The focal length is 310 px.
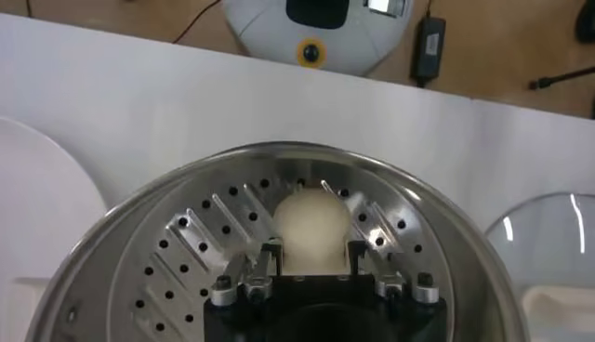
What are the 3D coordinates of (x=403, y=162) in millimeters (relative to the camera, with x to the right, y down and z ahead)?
(134, -19, 395)

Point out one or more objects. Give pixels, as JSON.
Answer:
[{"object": "bun", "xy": [311, 228]}]

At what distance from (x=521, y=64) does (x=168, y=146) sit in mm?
1329

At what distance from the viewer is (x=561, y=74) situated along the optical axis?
1.169 m

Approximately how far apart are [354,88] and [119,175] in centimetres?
30.9

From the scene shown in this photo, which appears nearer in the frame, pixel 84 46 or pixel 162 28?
pixel 84 46

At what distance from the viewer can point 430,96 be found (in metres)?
0.393

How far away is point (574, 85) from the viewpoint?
1.175 metres

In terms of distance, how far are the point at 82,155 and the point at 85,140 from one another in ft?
0.060

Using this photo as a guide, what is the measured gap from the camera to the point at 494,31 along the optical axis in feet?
3.716

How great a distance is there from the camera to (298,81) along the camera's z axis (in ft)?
1.245

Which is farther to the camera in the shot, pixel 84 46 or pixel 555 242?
pixel 555 242

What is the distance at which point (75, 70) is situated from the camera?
1.171ft

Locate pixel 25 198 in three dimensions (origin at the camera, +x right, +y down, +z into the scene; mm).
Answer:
(-325, 26, 359)

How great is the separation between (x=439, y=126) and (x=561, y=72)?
1.183 m

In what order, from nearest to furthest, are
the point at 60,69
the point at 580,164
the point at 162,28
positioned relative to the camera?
the point at 60,69, the point at 580,164, the point at 162,28

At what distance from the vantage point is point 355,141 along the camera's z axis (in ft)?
1.282

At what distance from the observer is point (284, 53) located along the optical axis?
0.875 m
